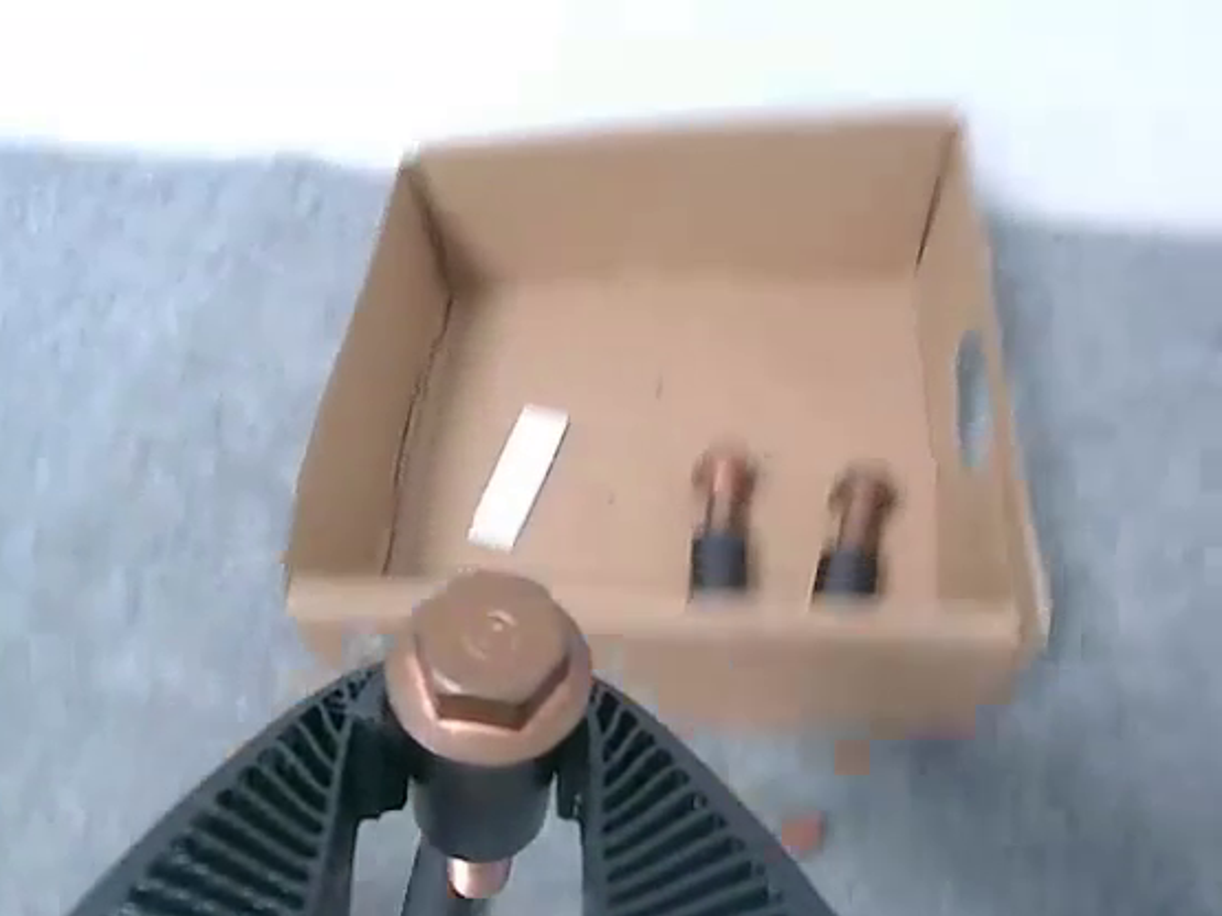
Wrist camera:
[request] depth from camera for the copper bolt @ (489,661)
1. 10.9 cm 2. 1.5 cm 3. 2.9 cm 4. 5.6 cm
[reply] 1
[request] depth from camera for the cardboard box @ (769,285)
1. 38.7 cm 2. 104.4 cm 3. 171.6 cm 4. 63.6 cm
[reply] 1
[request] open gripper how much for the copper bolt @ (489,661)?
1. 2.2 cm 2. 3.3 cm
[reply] 1
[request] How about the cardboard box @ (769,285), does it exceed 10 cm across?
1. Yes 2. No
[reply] 1
